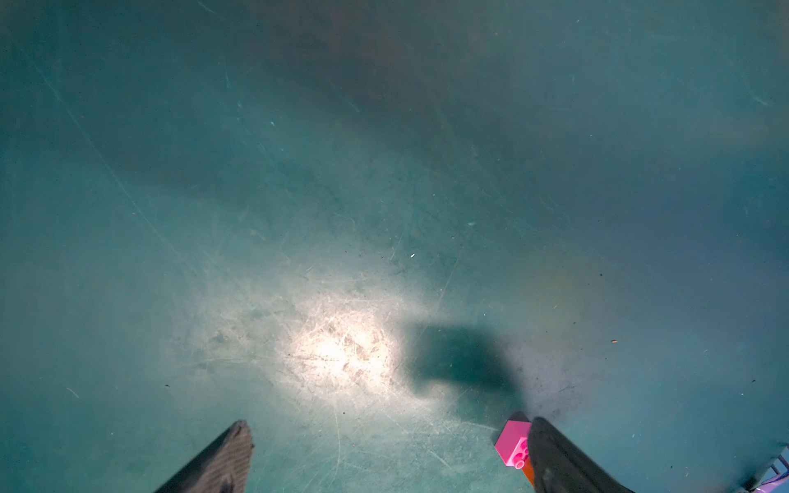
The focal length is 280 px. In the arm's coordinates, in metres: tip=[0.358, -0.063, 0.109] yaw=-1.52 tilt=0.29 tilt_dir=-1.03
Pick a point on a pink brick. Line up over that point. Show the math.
Pink brick: pixel (512, 444)
Going straight down, the gripper lands at: (354, 288)
Gap right in the picture ≈ 0.139 m
Gap up in the picture ≈ -0.162 m
Picture right, in the arm's axes = (cos(yaw), sin(yaw)) = (cos(-1.52), sin(-1.52)) = (0.051, -0.999)
Picture up, in the arm's axes = (-sin(yaw), cos(yaw)) = (0.999, 0.051)
Move = gap right × picture right + gap up × picture up = 0.139 × (0.051, -0.999) + (-0.162) × (0.999, 0.051) = (-0.155, -0.147) m
New position = tip + move = (0.358, -0.063) + (-0.155, -0.147) = (0.203, -0.210) m
Distance to move = √((-0.155)² + (-0.147)²) = 0.214 m
Lined up already (within 0.02 m)? 0.214 ≥ 0.02, so no
